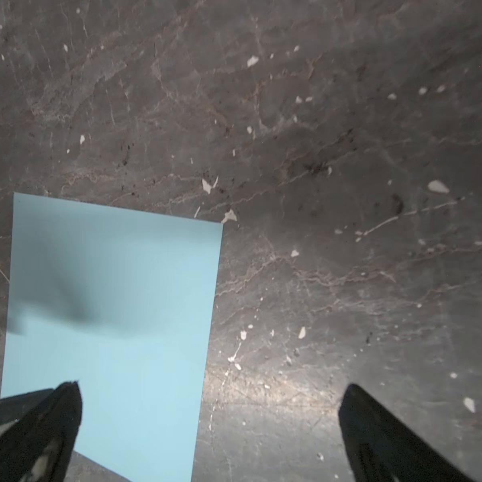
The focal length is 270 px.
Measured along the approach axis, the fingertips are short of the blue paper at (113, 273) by 114 millimetres.
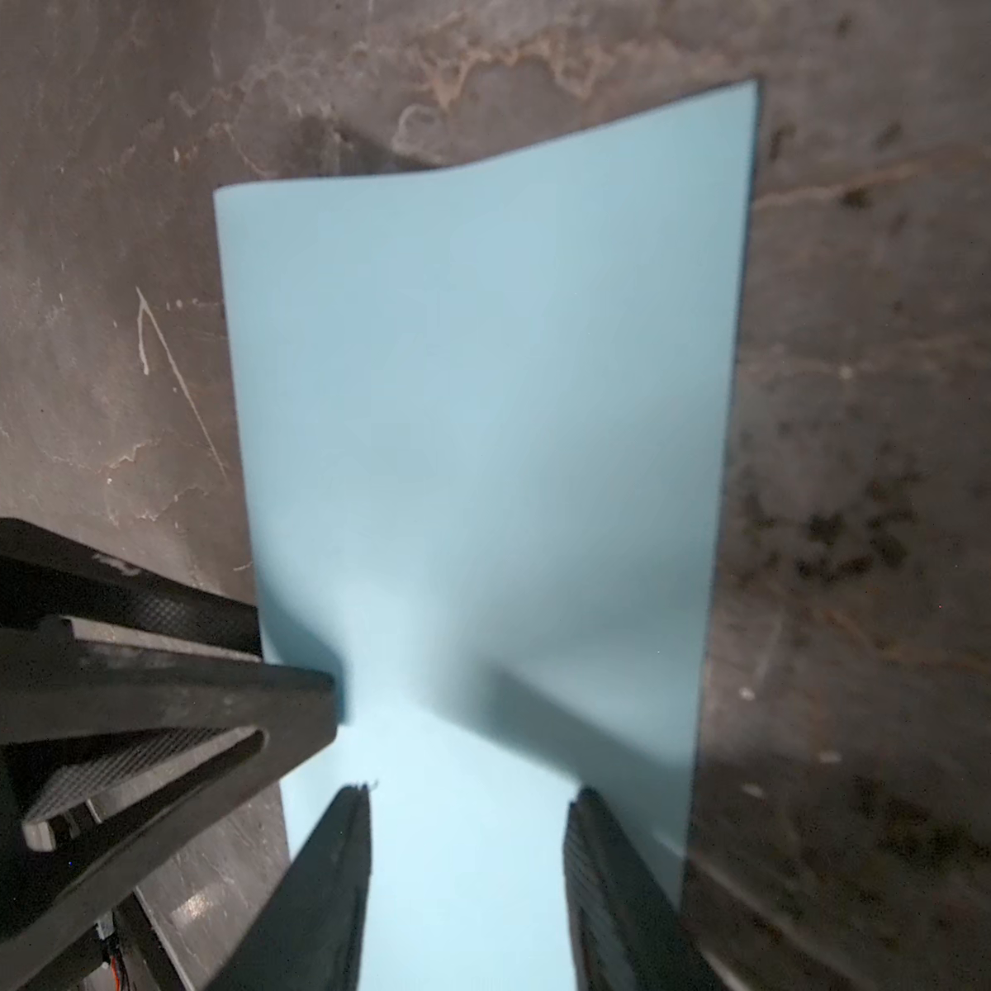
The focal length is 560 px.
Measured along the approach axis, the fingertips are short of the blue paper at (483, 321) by 27 millimetres.
